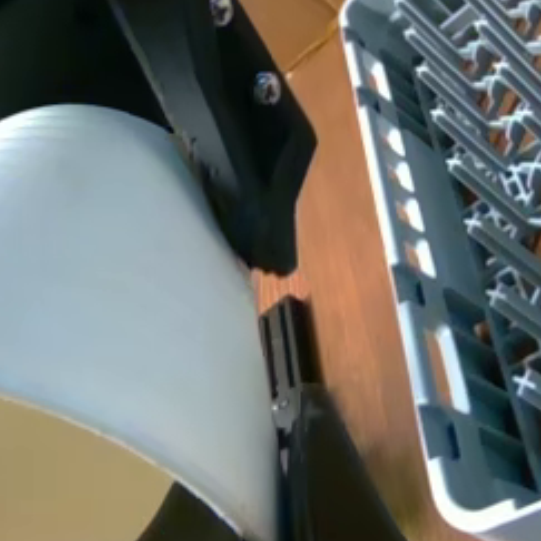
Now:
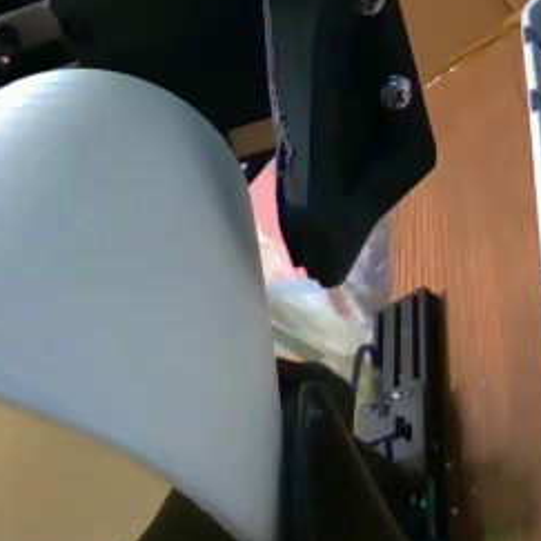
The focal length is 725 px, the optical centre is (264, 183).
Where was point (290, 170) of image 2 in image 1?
moved
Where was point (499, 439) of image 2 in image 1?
[376, 429]
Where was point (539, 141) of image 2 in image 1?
[369, 134]
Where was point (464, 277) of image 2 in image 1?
[325, 277]
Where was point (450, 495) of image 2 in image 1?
hidden
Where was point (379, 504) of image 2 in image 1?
on the gripper
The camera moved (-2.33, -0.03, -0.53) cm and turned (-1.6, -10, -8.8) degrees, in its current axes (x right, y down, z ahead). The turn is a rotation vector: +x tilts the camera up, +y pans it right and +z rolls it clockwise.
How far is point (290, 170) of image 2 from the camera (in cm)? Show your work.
Match in image 1: it moved, so can't triangulate
Depth ≈ 11.2 cm
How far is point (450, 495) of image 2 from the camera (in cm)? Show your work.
Match in image 1: hidden, so can't triangulate
Depth ≈ 50.7 cm
